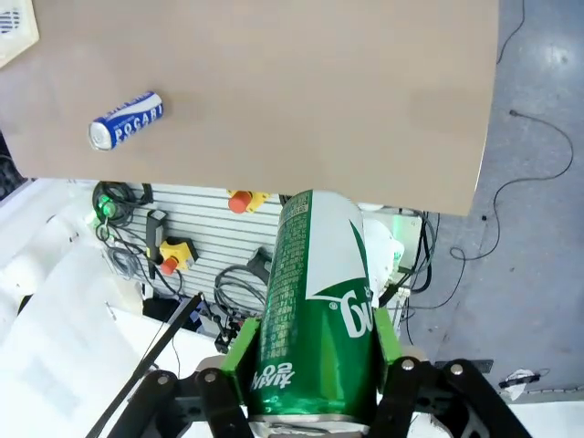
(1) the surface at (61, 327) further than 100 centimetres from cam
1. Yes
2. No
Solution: 1.
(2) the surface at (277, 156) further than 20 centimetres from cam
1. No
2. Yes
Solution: 2.
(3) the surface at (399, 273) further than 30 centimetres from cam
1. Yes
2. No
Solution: 1.
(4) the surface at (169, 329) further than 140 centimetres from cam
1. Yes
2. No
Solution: 2.
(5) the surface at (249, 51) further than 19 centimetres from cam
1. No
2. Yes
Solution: 2.
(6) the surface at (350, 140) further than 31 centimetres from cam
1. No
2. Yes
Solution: 2.
